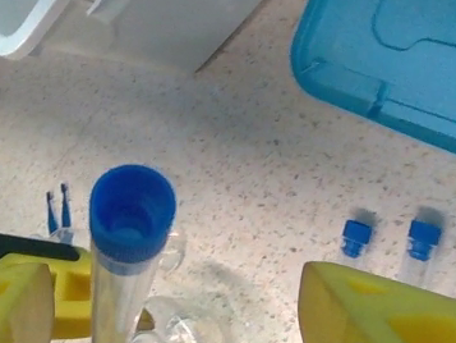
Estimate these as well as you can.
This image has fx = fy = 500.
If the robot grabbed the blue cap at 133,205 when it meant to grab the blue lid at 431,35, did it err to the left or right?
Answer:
Left.
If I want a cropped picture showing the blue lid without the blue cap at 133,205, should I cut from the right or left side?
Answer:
Left.
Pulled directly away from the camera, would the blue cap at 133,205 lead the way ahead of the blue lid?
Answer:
No.
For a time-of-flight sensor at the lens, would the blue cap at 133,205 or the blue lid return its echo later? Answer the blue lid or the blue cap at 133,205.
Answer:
The blue lid.
